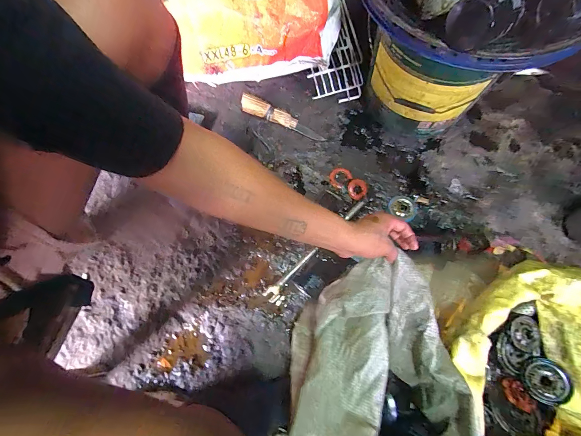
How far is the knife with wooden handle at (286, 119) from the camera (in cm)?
77.6
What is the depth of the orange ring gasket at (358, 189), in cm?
74.7
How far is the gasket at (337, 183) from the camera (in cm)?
75.8
